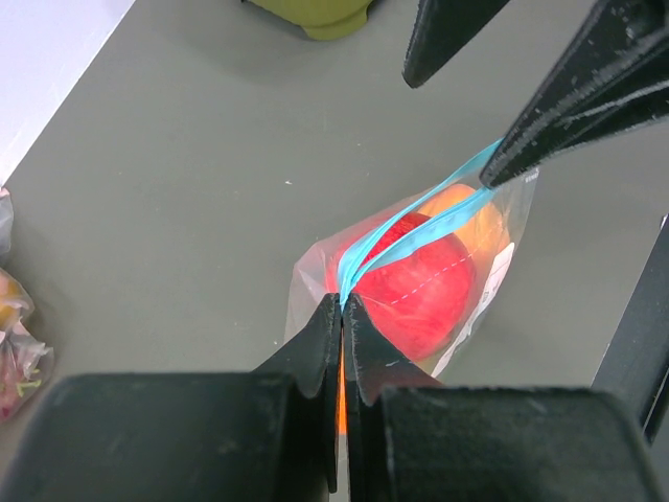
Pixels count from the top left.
| the spot at (x=434, y=275) depth (from camera) | 18 centimetres. |
| more distant: the spot at (x=305, y=93) or the spot at (x=291, y=281) | The spot at (x=305, y=93). |
| foreground pick, the spot at (x=68, y=358) vs the spot at (x=394, y=304) | The spot at (x=394, y=304). |
| measured depth of the spot at (x=161, y=39) | 54 centimetres. |
| the spot at (x=452, y=136) depth from viewpoint | 37 centimetres. |
| the spot at (x=305, y=93)–the spot at (x=452, y=136) distance | 17 centimetres. |
| spatial distance the spot at (x=161, y=39) to the spot at (x=434, y=275) | 55 centimetres. |
| point-to-point distance the spot at (x=68, y=358)–the spot at (x=291, y=281) | 26 centimetres. |
